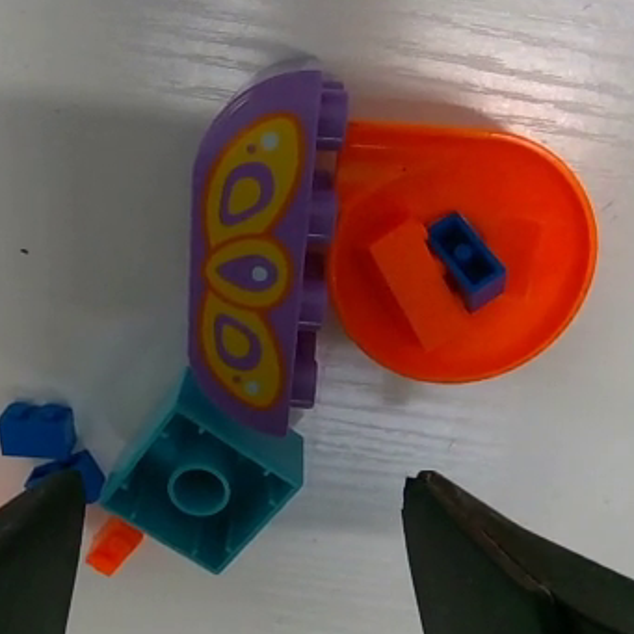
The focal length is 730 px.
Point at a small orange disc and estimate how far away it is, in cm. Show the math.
Location: (404, 175)
Opposite edges: (452, 381), (473, 131)
Apparent size = √((473 − 452)² + (381 − 131)²) = 251 px
Physical size ≈ 4.6 cm
Depth = focal length × physical size / apparent size = 730 × 4.6 / 251 = 13.4 cm
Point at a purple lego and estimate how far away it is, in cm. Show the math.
Location: (264, 198)
Opposite edges: (241, 423), (278, 68)
Apparent size = √((278 − 241)² + (423 − 68)²) = 357 px
Physical size ≈ 6.0 cm
Depth = focal length × physical size / apparent size = 730 × 6.0 / 357 = 12.3 cm
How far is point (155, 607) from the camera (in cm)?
19.7
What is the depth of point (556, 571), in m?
0.09
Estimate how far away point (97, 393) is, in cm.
16.8
